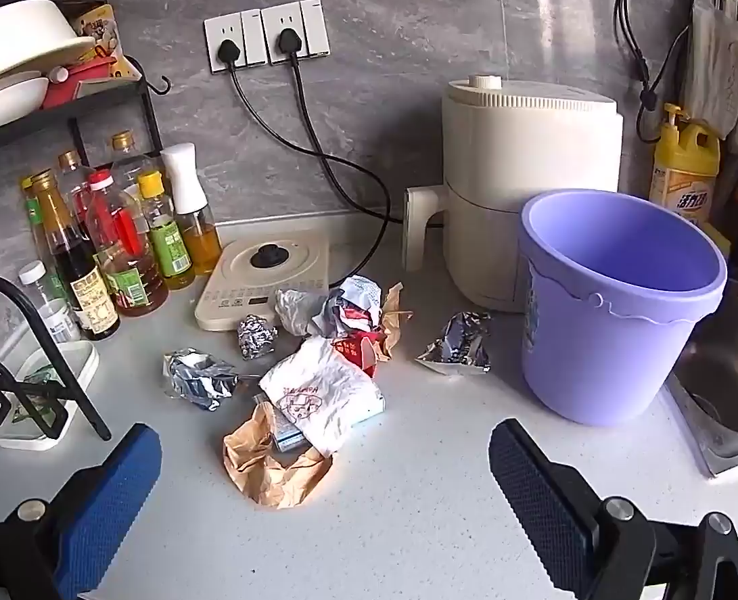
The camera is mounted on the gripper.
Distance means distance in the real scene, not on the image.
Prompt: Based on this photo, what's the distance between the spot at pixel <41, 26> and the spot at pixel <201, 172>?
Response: 393 mm

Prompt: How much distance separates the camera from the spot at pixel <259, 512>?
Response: 297 mm

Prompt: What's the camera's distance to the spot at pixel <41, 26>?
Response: 226 mm

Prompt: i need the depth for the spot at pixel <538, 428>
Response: 348 mm

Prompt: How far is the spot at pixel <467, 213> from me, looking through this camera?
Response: 447 mm

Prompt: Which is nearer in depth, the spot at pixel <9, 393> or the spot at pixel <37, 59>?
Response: the spot at pixel <37, 59>

